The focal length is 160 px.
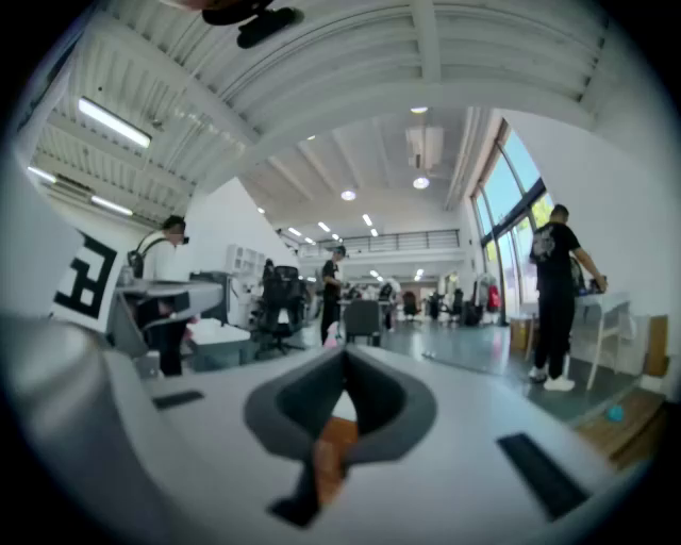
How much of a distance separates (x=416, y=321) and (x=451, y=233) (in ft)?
12.217

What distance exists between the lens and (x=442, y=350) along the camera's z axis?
84.11 inches

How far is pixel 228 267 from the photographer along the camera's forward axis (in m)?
3.203

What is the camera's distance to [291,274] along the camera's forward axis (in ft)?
5.922

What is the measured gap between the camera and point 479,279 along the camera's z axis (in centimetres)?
364.4

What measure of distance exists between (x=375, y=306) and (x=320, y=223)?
6.720 meters

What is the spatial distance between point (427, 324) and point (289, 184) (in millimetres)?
8227

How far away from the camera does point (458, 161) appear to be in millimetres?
3650

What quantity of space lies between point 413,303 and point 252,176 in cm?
852.4

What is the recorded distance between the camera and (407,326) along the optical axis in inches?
181.22

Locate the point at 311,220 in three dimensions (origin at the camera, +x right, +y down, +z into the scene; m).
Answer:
(-1.792, -2.328, 7.843)

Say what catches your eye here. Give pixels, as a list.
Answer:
- windows (522, 248)

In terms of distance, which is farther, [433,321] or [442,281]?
[442,281]

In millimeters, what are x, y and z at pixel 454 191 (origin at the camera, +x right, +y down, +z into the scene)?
(3914, -2730, 4810)

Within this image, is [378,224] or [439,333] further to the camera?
[378,224]

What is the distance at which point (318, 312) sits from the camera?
2.341 meters

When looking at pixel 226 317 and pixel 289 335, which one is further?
pixel 226 317

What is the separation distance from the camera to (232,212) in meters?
3.360
